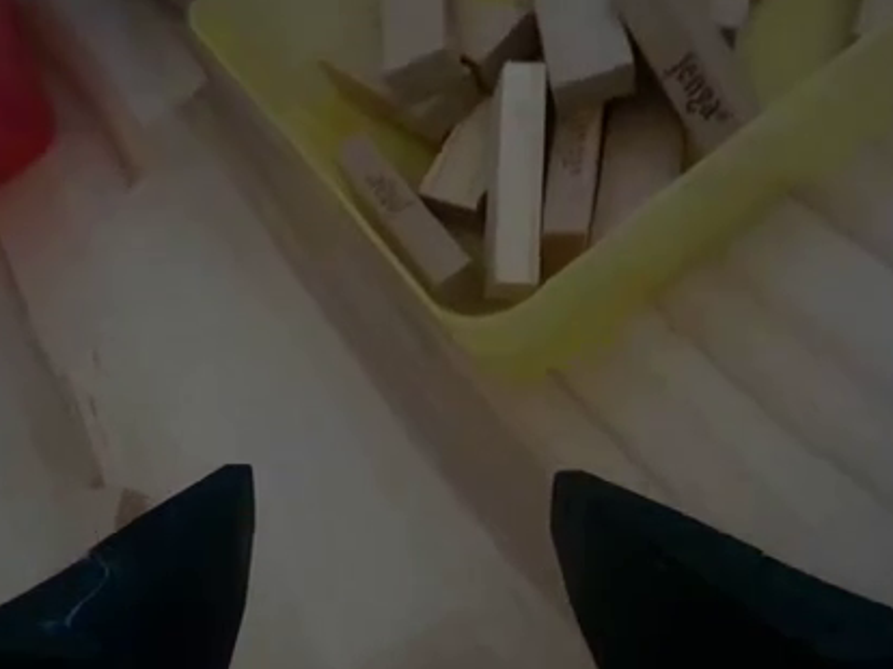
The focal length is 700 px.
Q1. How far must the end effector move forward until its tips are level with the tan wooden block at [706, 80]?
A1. Roughly 0.130 m ahead of the tips.

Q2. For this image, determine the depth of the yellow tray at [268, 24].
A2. I'd say 0.280 m.

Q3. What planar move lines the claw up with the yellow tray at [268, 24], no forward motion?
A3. 0.042 m left and 0.088 m up.

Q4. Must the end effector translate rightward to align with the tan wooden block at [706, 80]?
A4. Yes

